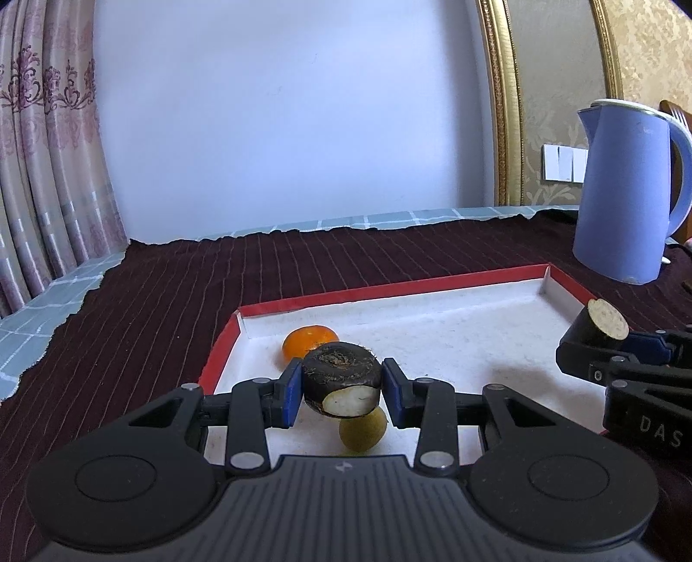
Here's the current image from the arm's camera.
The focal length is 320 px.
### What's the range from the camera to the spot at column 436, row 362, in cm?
roughly 23.8 cm

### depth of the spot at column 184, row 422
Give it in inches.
roughly 2.8 in

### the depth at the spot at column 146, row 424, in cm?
roughly 7.3 cm

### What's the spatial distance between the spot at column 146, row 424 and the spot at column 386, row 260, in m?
roughly 0.376 m

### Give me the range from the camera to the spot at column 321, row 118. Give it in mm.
roughly 769 mm

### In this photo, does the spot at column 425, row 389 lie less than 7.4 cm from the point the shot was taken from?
nope

